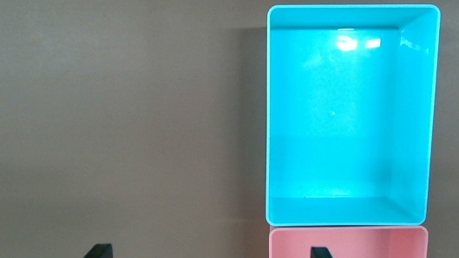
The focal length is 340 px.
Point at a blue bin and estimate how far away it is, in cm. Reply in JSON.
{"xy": [352, 69], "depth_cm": 57.4}
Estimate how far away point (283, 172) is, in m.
0.60
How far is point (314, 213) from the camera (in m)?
0.54
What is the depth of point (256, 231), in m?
0.61
